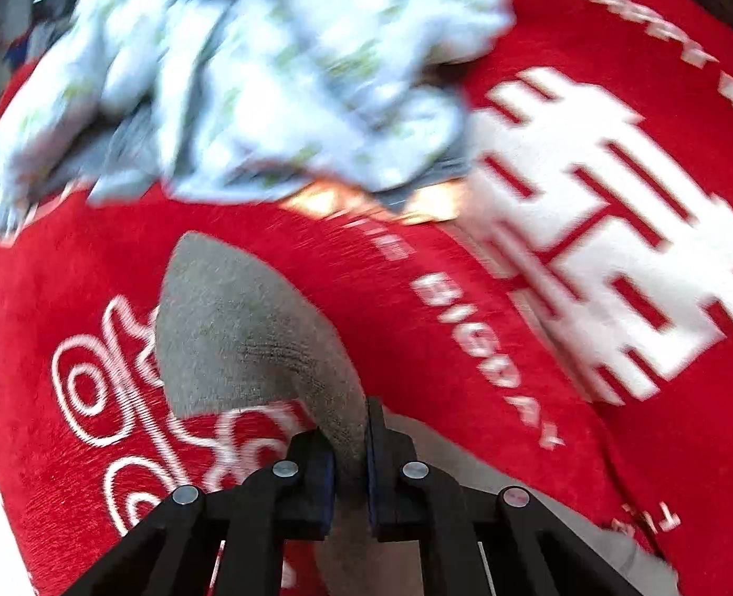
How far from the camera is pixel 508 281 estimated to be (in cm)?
34.5

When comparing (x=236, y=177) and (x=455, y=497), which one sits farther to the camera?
(x=236, y=177)

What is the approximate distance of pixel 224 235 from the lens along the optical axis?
257 mm

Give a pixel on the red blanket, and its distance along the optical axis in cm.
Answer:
(455, 258), 34.8 cm

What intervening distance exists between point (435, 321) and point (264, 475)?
0.231 m

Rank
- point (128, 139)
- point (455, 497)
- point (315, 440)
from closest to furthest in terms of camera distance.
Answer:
point (455, 497), point (315, 440), point (128, 139)

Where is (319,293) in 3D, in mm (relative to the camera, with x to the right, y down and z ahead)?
(-37, -4, 257)

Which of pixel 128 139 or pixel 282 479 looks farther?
pixel 128 139

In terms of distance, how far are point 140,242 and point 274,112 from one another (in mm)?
162

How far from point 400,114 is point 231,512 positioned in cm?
33.1

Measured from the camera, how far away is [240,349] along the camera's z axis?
94mm

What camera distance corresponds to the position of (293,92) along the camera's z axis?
237 millimetres

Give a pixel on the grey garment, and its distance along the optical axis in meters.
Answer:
[245,327], 0.093 meters

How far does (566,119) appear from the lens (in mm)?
258

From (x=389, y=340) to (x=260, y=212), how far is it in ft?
0.548

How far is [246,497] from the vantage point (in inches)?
2.32

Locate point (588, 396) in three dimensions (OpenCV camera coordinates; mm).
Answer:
(259, 109, 298)

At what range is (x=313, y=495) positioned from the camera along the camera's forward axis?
0.066 meters

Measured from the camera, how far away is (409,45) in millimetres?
220
